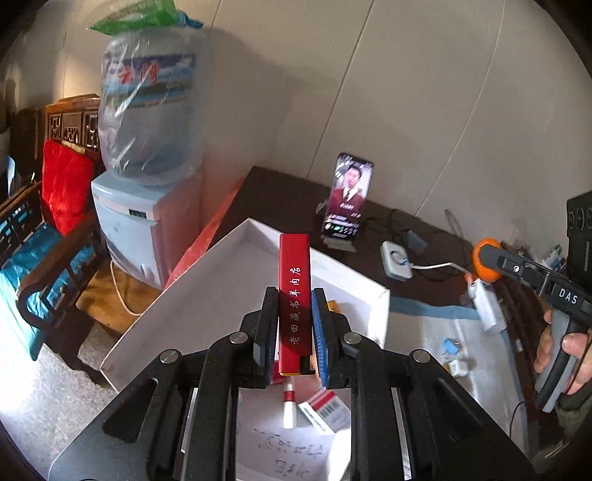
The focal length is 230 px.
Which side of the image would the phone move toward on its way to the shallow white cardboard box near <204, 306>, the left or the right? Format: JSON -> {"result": "left"}
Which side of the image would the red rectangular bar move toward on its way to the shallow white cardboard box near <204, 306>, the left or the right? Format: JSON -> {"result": "left"}
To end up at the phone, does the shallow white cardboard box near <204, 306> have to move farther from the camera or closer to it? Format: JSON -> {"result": "farther"}
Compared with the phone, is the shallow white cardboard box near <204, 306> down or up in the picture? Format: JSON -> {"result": "down"}
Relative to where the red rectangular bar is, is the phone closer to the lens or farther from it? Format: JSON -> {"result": "farther"}
